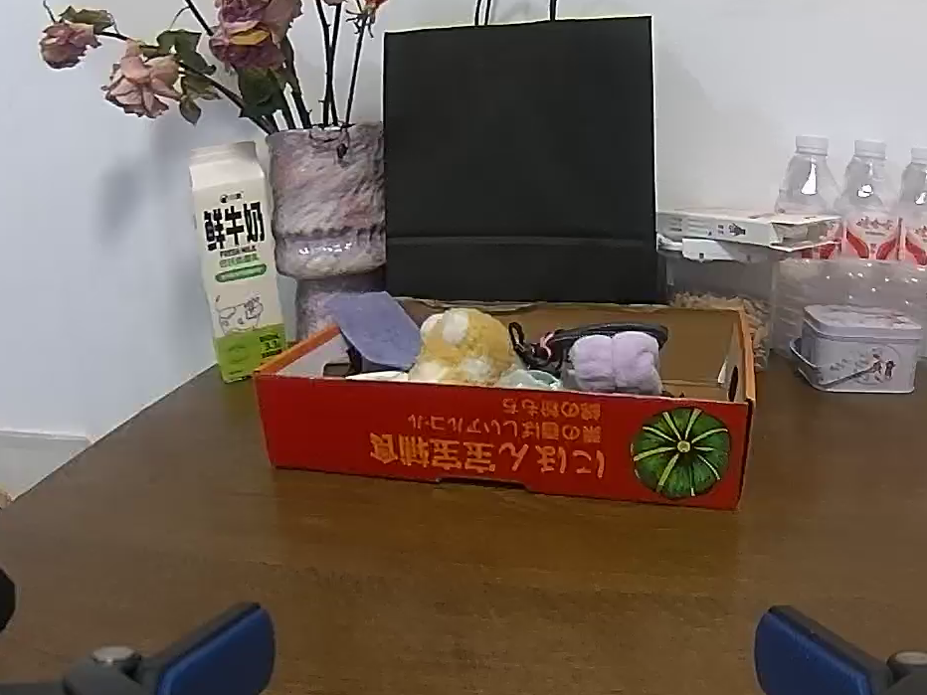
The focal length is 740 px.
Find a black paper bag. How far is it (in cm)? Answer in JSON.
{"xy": [517, 178], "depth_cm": 63.1}
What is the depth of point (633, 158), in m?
0.60
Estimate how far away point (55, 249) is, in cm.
87.5
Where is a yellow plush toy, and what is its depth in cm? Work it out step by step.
Location: (463, 340)
Endpoints: (420, 343), (512, 348)
Size in the image = sqrt((512 - 420)**2 + (348 - 343)**2) = 92 px
Actual size ~ 6.2 cm
Depth = focal length * actual size / size in the image = 740 * 6.2 / 92 = 49.9 cm
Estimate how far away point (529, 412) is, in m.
0.44
